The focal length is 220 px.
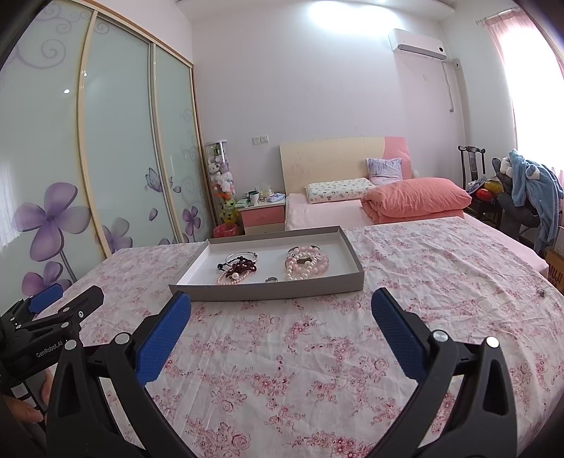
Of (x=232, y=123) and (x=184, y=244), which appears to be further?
(x=232, y=123)

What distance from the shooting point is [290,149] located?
2.20 metres

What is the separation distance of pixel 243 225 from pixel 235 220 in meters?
0.10

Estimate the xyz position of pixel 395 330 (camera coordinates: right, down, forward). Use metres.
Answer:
(0.049, 0.044, 0.077)

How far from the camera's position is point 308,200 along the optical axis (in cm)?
198.2

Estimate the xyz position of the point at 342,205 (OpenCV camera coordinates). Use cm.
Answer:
(50.1, -19.2, 175.7)

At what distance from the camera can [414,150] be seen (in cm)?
216.5

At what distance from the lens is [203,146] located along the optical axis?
7.462 ft

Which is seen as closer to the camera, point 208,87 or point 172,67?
point 172,67

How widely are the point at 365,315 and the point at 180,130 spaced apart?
7.133 feet

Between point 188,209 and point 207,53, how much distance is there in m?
1.93

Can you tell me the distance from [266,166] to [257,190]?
28.5cm

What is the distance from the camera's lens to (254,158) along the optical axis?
2312 millimetres

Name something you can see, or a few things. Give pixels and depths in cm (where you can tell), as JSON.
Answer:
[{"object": "floral-covered table", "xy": [423, 282], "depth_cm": 29.5}, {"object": "small silver ring", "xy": [270, 279]}, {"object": "pearl strand", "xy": [231, 278]}]

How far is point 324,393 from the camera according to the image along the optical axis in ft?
0.55

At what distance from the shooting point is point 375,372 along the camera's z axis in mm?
176

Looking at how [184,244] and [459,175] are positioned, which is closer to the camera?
[184,244]

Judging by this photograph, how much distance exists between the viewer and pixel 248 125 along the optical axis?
2193mm
